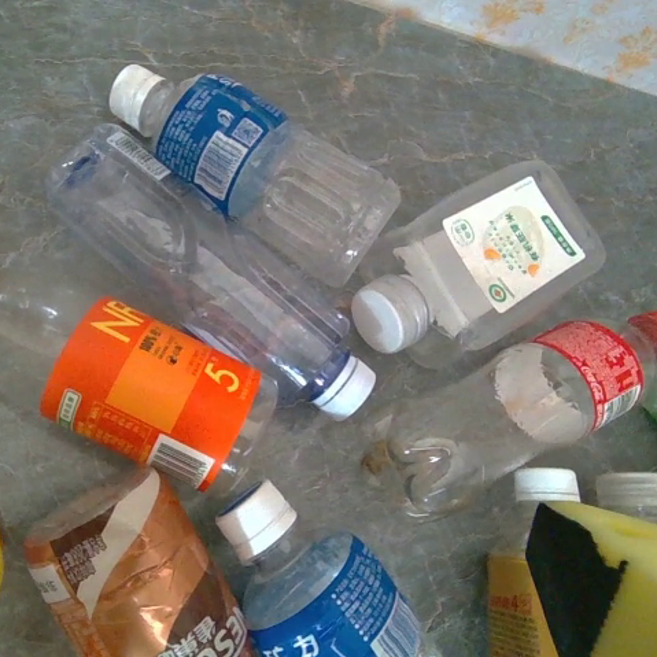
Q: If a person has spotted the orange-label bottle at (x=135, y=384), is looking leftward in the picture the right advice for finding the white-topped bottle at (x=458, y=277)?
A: No.
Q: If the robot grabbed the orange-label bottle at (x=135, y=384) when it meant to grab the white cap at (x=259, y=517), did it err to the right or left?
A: Left.
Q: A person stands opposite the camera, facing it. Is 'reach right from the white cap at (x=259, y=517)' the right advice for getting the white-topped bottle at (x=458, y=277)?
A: No.
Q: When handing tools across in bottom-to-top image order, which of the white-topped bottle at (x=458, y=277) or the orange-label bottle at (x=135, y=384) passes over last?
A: The white-topped bottle.
